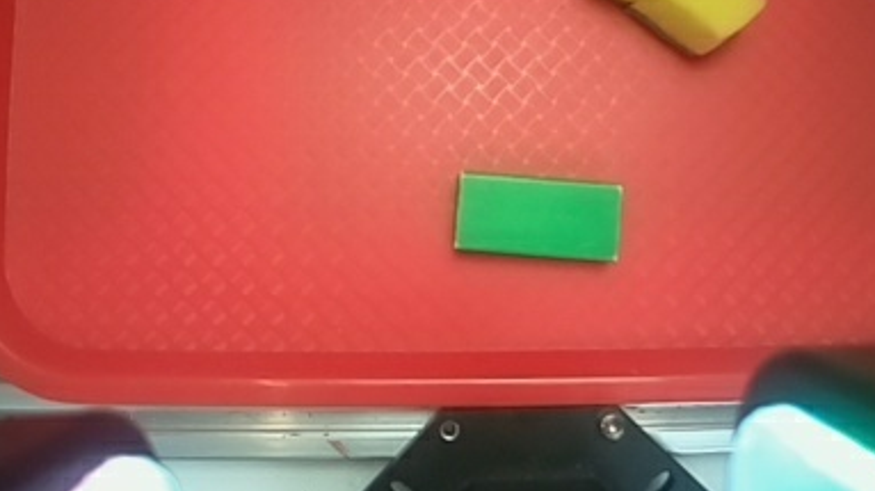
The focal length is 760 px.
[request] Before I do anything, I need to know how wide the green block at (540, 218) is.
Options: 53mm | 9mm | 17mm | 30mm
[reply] 30mm
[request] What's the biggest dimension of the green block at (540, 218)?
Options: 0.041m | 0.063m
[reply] 0.063m
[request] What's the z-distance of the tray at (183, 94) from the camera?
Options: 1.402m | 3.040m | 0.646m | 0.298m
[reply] 0.298m
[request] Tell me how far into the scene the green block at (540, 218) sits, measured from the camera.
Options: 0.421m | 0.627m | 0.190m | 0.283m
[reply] 0.283m
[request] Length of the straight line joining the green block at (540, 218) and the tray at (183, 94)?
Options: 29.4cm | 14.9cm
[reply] 14.9cm
